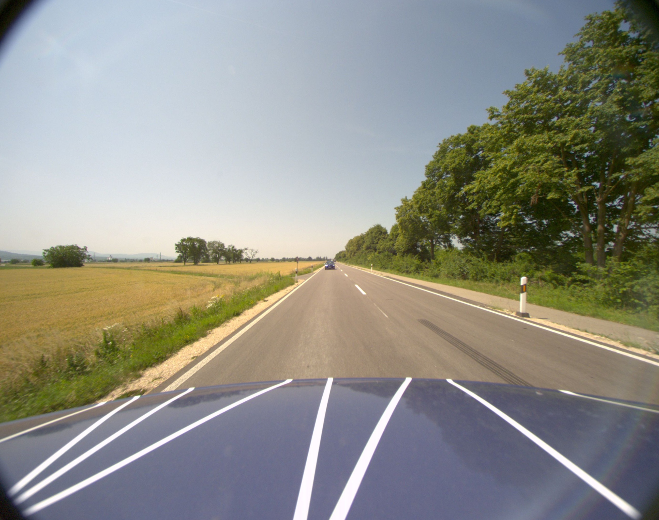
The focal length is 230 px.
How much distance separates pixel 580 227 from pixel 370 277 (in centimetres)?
1415

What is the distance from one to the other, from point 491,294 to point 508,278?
1.66m

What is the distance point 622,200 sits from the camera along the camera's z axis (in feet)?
40.8

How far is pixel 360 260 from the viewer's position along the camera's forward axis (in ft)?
251

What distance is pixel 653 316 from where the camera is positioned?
6723 mm

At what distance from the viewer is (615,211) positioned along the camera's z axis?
12.7 metres

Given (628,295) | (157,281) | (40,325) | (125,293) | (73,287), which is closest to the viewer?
(628,295)

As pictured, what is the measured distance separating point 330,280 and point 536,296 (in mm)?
12724

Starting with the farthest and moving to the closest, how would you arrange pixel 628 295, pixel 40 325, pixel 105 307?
pixel 105 307 > pixel 40 325 > pixel 628 295

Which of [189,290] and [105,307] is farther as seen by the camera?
[189,290]

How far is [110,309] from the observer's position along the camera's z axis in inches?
463

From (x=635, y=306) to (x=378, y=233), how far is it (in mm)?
62401

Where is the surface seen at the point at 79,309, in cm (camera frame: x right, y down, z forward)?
(-1290, 241, 1190)

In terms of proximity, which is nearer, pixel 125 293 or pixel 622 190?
pixel 622 190

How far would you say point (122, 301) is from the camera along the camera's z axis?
13.7 meters

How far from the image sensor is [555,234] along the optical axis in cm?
1703

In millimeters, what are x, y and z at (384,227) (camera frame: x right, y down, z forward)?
(16194, -10709, 70409)

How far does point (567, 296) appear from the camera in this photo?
9.71 meters

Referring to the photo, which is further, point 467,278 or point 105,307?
point 467,278

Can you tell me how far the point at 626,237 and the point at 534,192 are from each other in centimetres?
591

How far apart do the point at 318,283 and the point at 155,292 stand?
11.9m

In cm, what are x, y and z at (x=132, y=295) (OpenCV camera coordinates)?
(-1369, 225, 1597)

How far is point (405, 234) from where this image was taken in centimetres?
3265
